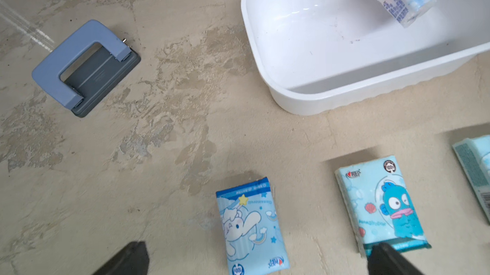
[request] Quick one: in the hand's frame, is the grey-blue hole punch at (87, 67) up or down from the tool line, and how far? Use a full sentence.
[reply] The up/down move of the end effector in its own frame that lines it up with the grey-blue hole punch at (87, 67) is 0.9 centimetres up.
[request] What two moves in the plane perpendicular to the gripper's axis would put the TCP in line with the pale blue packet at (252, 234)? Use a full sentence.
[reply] It's 0.7 centimetres left and 8.2 centimetres down in the gripper's frame.
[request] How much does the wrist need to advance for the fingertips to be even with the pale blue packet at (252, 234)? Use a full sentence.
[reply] Ignoring sideways offset, the pale blue packet at (252, 234) is ahead of the fingertips along the gripper's axis by 7.4 centimetres.
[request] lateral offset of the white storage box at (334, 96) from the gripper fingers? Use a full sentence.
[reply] The TCP must translate sideways to align with the white storage box at (334, 96), by 6.3 centimetres right.
